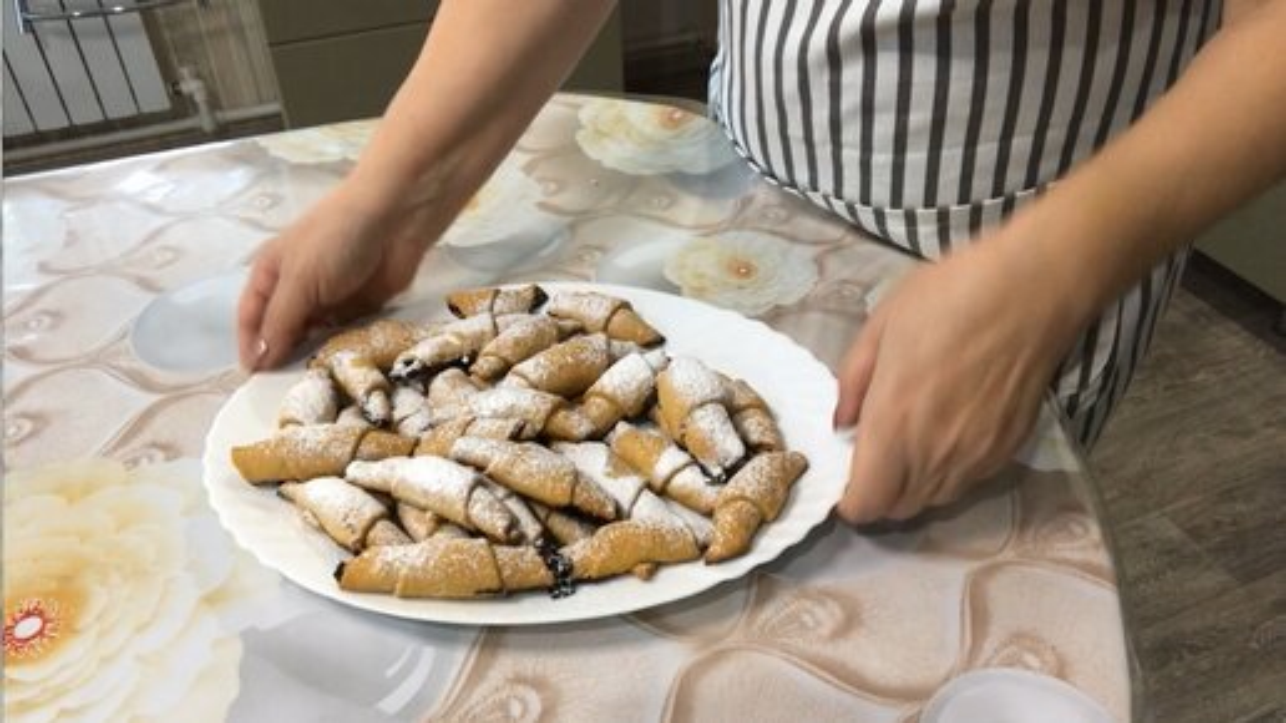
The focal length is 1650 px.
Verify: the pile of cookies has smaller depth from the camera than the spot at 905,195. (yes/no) yes
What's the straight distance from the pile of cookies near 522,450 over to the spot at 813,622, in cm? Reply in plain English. approx 17.0 centimeters
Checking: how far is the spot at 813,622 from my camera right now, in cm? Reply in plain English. Approximately 79.7 centimeters.
